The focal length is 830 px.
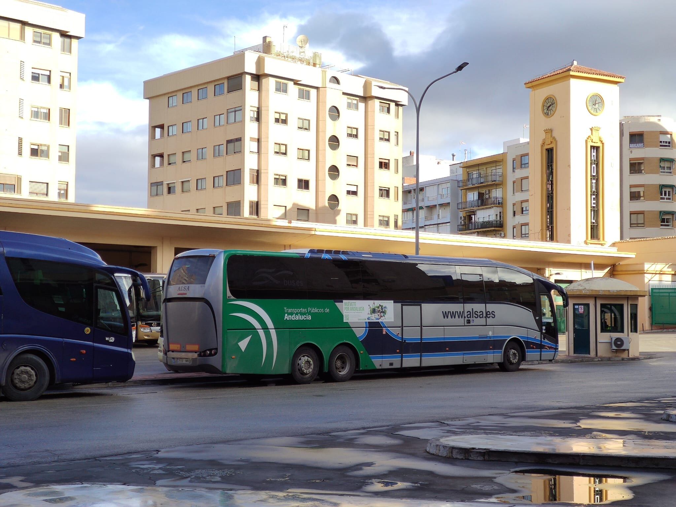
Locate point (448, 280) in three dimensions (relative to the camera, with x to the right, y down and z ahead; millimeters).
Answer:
(3012, 725, 22578)

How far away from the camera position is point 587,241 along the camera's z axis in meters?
65.4

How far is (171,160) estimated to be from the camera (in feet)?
234

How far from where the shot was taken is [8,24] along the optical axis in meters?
57.2

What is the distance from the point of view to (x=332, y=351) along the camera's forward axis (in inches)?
779

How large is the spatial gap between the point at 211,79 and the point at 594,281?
44.9 meters

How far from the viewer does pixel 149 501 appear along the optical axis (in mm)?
6332

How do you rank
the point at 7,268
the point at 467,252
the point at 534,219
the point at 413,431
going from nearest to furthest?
the point at 413,431
the point at 7,268
the point at 467,252
the point at 534,219

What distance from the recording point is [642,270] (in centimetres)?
5875

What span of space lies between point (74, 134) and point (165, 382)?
151ft

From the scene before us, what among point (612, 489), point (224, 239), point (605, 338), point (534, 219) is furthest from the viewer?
point (534, 219)

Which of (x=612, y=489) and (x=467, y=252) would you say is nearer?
(x=612, y=489)

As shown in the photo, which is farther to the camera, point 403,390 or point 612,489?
point 403,390

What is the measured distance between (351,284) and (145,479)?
13.1 m

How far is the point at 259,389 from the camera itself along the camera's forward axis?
17844mm

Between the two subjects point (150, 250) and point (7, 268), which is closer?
point (7, 268)

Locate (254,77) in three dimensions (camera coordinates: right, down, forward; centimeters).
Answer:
(-666, -1411, 6644)

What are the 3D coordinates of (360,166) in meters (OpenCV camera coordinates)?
(2.01, -7.72, 73.44)

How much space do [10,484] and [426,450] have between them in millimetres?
4323

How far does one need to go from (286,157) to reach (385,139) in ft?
37.5

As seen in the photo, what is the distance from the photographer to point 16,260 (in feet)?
49.4

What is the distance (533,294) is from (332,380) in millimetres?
8039

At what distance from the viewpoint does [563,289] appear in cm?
2728
